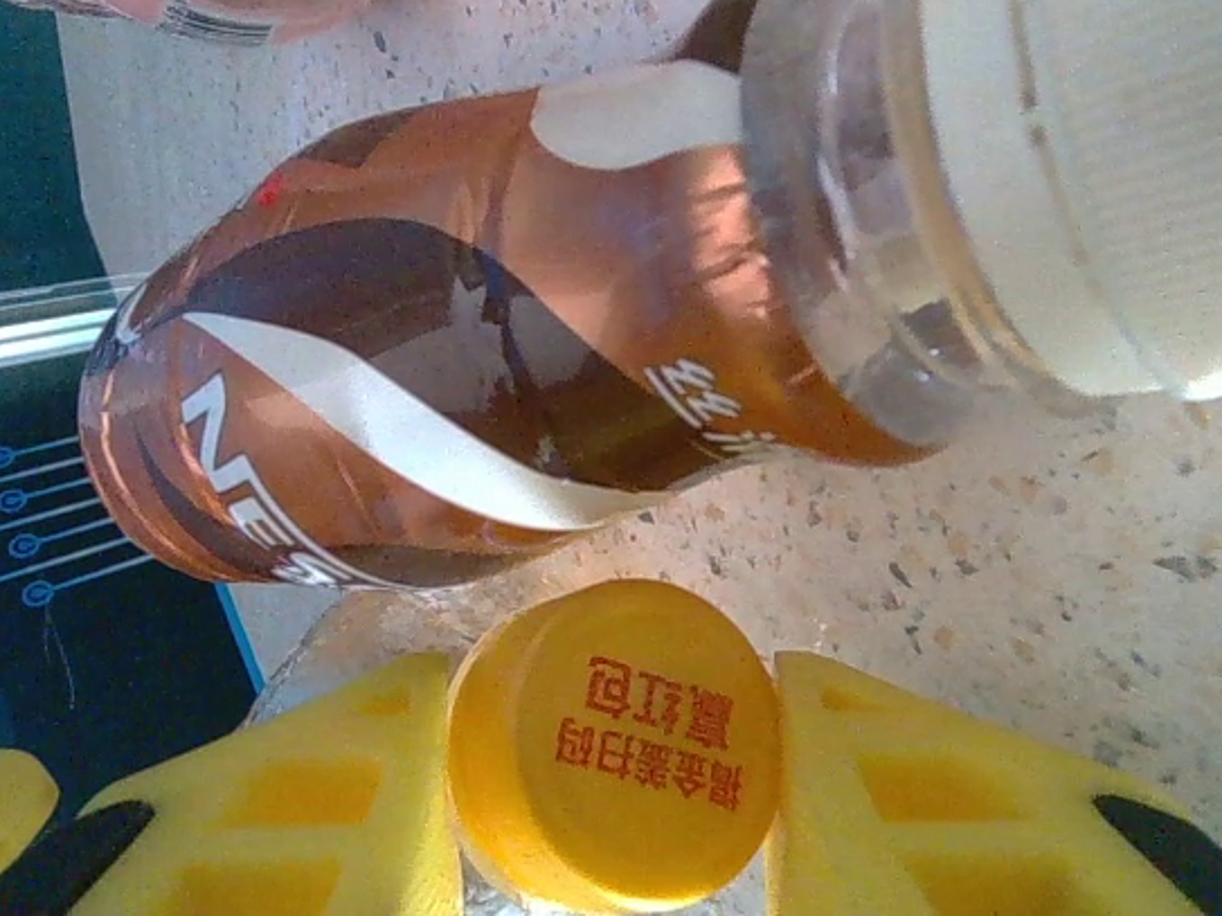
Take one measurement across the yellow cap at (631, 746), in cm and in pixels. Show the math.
Physical span ≈ 2.8 cm
Opposite edges: (451, 746), (777, 746)
Span in the image = 777 - 451 = 326 px
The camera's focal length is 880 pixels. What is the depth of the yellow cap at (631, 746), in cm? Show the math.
Depth = focal length · physical span / span in the image = 880 · 2.8 / 326 = 7.6 cm
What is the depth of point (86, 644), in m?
0.545
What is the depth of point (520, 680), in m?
0.073
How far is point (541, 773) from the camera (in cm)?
7.2
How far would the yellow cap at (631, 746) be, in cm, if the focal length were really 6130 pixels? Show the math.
Depth = focal length · physical span / span in the image = 6130 · 2.8 / 326 = 52.7 cm
